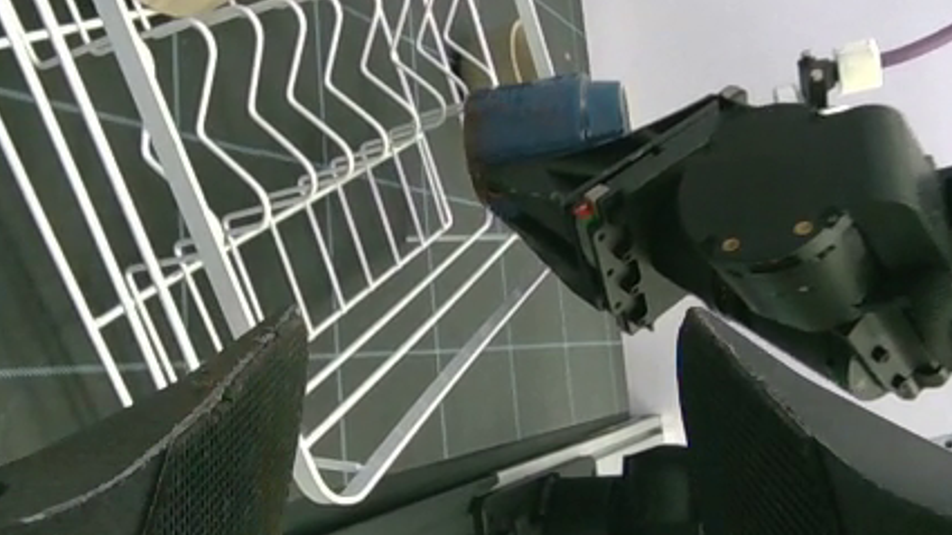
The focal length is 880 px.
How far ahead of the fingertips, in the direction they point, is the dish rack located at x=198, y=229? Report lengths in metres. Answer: Approximately 0.093 metres.
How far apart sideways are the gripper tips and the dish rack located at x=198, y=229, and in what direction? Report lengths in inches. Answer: Roughly 3.6 inches left.
